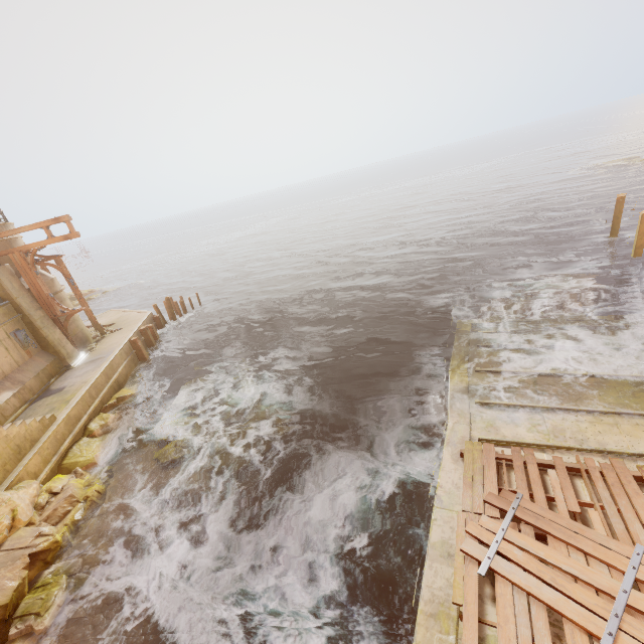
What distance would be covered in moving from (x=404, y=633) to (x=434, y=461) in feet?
12.5

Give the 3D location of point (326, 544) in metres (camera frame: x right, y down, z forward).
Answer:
(0.11, 5.23, 7.56)

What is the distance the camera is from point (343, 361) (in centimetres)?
1510

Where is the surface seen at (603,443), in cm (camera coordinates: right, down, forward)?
(641, 277, 734)

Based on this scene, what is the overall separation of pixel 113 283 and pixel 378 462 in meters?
58.3

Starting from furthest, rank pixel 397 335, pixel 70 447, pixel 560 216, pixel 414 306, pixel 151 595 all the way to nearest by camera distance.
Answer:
pixel 560 216, pixel 414 306, pixel 397 335, pixel 70 447, pixel 151 595

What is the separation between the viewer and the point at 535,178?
48.5m

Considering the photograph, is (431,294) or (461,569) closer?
(461,569)

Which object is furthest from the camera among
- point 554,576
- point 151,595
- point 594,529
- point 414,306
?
point 414,306

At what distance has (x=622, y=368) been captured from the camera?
9.45m

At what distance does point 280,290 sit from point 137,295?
2299cm

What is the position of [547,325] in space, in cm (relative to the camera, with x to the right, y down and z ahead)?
(882, 14, 1258)

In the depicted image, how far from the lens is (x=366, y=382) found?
521 inches

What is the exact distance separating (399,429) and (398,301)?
1077 centimetres

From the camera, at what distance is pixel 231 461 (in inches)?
402

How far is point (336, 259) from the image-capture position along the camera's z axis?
108 feet

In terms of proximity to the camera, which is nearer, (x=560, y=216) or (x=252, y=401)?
(x=252, y=401)

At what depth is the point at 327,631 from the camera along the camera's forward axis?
6199mm

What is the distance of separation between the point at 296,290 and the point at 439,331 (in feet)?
45.8

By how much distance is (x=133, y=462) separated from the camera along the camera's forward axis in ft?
37.8

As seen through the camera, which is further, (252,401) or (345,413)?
(252,401)

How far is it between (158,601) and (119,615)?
78 centimetres

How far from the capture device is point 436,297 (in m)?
19.1
